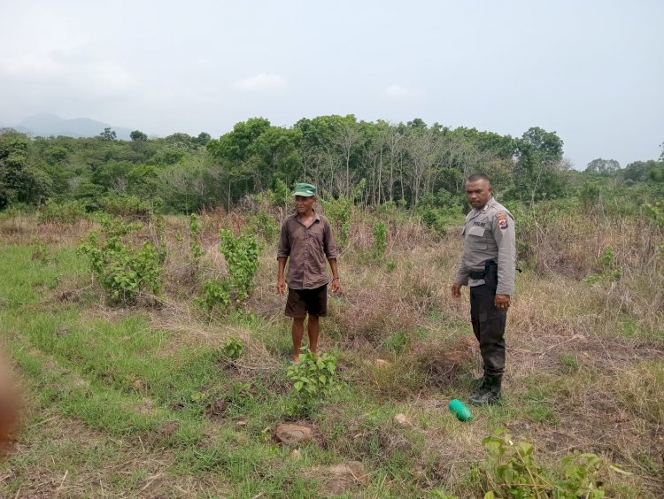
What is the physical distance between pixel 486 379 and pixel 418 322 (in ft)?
5.24

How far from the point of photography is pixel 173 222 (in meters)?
13.1

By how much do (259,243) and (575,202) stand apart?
23.3ft

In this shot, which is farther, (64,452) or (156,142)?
(156,142)

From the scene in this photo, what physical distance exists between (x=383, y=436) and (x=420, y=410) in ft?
1.79

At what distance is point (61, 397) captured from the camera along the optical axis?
3.48 meters

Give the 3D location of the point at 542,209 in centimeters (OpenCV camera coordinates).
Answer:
(380, -73, 832)

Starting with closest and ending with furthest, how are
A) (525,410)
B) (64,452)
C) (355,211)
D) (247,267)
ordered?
(64,452) → (525,410) → (247,267) → (355,211)

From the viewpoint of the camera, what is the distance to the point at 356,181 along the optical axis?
23984 millimetres

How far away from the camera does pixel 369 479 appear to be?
8.66 feet

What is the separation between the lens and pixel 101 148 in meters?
39.2

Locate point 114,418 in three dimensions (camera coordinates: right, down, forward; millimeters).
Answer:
(-1508, 1170, 3193)

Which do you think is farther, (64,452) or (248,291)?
(248,291)

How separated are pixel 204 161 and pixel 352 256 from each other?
61.7 ft

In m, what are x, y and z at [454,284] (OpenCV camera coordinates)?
(1.01, 0.29, 3.80)

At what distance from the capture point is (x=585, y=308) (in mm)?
5363

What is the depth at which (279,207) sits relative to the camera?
9688 mm

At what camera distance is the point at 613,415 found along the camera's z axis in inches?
128

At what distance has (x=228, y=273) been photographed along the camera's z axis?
620cm

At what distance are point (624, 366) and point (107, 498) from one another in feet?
13.3

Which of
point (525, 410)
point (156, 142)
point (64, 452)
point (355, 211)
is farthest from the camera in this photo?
point (156, 142)

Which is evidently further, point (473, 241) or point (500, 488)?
point (473, 241)

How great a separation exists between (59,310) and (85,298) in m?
0.40
